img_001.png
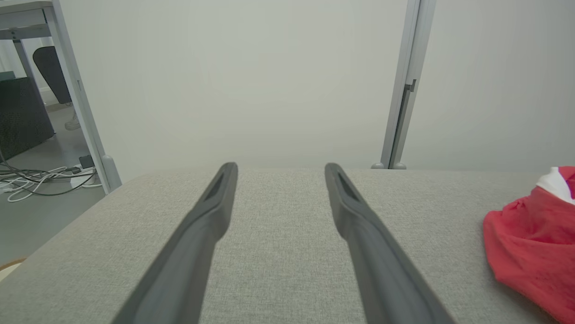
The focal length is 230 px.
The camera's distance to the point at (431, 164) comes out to 723 mm.
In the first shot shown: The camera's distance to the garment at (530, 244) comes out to 199 mm.
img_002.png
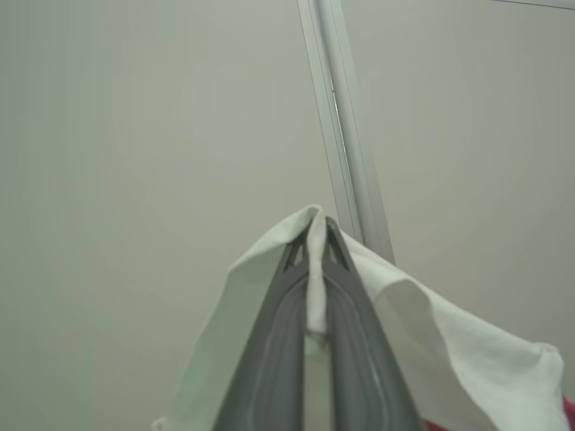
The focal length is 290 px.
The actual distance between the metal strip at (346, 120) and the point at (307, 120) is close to 63 mm.
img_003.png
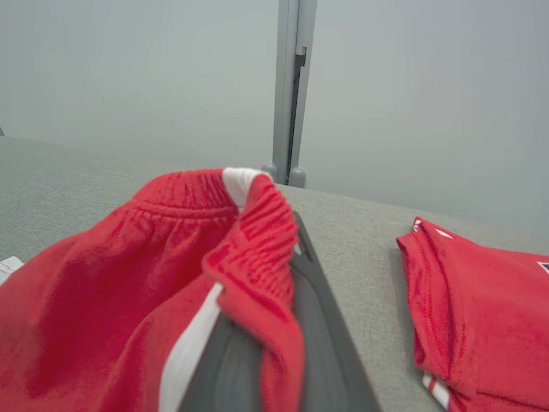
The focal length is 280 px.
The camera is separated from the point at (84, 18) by 598 mm.
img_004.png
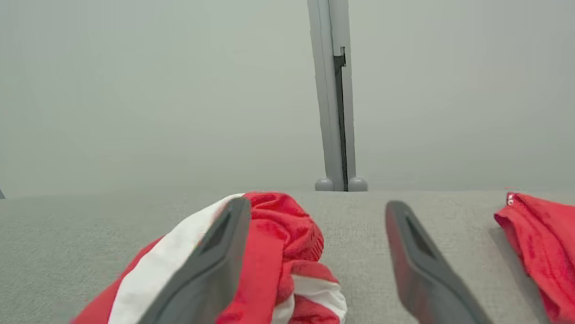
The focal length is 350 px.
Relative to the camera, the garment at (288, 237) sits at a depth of 196 mm.
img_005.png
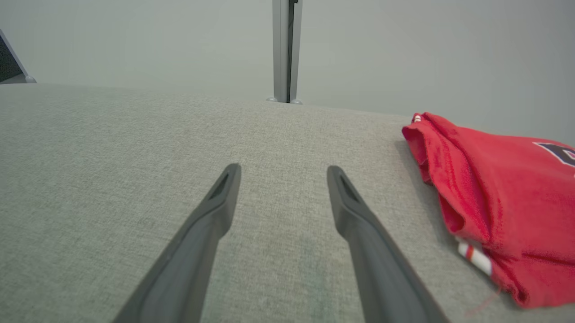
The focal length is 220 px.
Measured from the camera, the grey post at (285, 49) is 531 mm away.
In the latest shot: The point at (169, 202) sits 155 mm from the camera.
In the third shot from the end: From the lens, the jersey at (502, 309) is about 195 mm away.
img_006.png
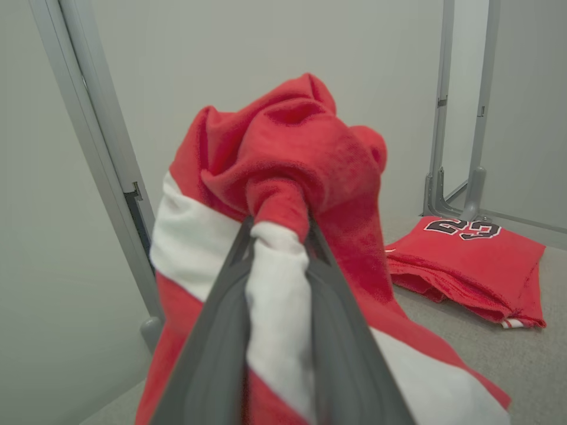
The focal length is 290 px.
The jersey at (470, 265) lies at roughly 345 mm from the camera.
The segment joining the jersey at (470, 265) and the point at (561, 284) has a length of 120 mm.
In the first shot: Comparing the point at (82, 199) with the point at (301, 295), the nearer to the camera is the point at (301, 295).
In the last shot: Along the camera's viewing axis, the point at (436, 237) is 420 mm out.
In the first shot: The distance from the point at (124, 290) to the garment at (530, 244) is 392 mm.
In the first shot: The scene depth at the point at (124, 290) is 223 mm.
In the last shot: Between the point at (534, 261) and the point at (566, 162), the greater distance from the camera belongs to the point at (566, 162).
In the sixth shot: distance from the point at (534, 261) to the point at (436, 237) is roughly 122 mm
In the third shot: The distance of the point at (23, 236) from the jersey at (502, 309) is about 419 mm.
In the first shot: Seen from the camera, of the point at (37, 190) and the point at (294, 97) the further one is the point at (37, 190).
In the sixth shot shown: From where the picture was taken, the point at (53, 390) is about 472 mm away.
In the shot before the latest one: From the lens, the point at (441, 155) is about 163 mm away.
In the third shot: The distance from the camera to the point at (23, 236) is 268 mm.
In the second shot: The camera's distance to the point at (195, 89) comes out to 404 mm.
